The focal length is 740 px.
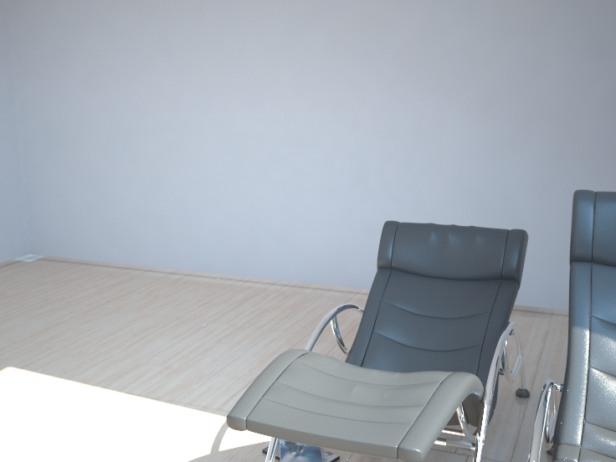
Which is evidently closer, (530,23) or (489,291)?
(489,291)

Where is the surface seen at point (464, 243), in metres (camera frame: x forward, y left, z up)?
(3.76, -0.79, -0.07)

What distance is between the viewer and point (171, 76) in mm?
6267

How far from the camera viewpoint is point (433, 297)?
3672 mm

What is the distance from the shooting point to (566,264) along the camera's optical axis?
210 inches

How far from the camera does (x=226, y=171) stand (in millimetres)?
6244

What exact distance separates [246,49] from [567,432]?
13.8 feet

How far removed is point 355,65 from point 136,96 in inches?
79.6

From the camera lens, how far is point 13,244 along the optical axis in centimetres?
705

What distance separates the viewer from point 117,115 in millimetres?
6551

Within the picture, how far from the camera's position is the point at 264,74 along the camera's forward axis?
5.94 m

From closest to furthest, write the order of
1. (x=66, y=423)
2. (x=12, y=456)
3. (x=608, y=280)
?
(x=608, y=280) → (x=12, y=456) → (x=66, y=423)

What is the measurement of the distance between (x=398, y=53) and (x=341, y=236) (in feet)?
4.87

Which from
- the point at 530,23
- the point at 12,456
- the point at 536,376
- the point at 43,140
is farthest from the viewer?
the point at 43,140

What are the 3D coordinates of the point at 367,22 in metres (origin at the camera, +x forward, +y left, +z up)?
(5.55, -0.44, 1.56)

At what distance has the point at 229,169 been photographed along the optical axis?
20.4 feet

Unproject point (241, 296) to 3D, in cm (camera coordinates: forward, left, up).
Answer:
(592, 53, -52)

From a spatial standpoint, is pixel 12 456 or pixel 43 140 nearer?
pixel 12 456

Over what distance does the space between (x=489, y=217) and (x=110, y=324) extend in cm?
285

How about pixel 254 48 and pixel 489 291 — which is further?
pixel 254 48

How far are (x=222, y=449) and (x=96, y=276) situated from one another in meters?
3.46

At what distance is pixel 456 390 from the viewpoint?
241 centimetres

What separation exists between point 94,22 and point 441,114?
316 cm
